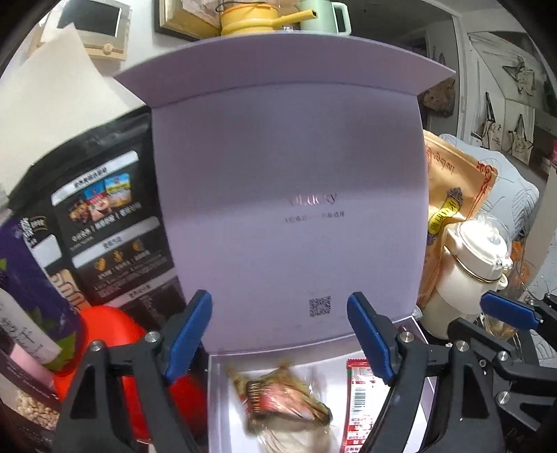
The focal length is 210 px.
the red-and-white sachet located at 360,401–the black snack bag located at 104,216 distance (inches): 11.4
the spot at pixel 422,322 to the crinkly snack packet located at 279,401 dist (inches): 8.2
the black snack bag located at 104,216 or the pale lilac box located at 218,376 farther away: pale lilac box
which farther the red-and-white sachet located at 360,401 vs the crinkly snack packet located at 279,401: red-and-white sachet
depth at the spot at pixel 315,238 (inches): 6.1
